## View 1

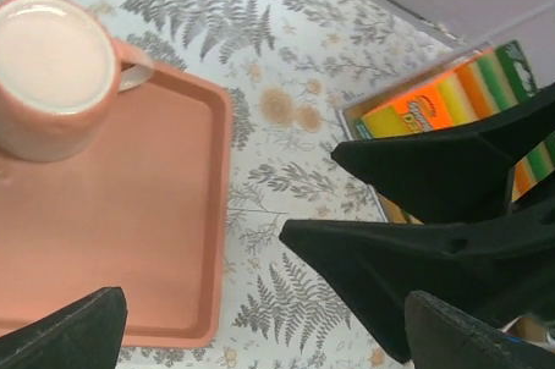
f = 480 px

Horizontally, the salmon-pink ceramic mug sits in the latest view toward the left.
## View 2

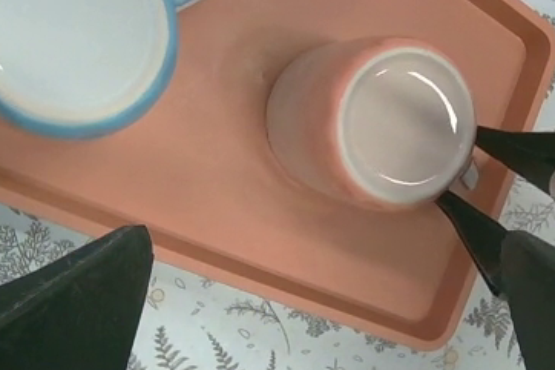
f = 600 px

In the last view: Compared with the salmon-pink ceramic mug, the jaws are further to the left in the image.
